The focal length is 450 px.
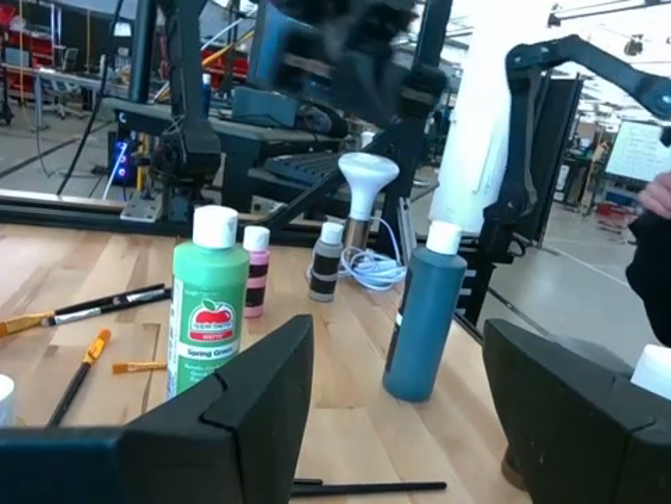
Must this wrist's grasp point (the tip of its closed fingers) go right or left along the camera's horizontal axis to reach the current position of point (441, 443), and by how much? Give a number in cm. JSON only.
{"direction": "right", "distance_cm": 7.1}

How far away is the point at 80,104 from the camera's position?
387.0 cm

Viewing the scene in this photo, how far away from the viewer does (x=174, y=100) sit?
641 mm

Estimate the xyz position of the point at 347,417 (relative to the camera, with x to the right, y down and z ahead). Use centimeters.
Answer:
(1.0, 13.8, 37.6)

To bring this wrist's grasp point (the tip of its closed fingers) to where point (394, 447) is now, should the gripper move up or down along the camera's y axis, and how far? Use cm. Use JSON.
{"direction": "down", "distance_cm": 13.4}

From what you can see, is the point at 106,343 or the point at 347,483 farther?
the point at 106,343

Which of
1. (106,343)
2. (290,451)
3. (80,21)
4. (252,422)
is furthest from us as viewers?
(80,21)

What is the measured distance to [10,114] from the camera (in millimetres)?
3767

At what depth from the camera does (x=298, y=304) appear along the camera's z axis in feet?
1.83

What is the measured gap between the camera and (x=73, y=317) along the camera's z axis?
0.44m

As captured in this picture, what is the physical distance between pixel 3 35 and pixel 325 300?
166.89 inches

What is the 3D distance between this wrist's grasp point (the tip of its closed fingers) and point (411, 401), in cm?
32.9

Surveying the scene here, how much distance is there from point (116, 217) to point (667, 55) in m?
4.88

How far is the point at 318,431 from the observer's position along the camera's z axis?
1.171 ft

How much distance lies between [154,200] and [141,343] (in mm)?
353

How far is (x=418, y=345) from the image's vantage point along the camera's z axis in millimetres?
390

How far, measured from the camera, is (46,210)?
653 mm

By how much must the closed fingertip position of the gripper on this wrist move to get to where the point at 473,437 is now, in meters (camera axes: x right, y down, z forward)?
(0.101, 0.137, 0.268)

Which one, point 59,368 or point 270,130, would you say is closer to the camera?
point 59,368

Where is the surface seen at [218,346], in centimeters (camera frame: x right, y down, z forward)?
(-7.8, 6.4, 31.0)

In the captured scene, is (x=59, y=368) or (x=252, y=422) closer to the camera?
(x=252, y=422)

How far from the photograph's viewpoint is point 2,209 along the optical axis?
0.63 meters

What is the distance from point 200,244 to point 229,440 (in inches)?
10.32

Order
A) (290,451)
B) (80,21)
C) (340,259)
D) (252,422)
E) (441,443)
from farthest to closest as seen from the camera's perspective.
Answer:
(80,21)
(340,259)
(441,443)
(290,451)
(252,422)

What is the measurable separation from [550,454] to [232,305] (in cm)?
25.8

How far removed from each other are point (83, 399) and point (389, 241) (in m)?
0.53

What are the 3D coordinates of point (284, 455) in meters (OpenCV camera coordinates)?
(-0.009, 0.037, 0.082)
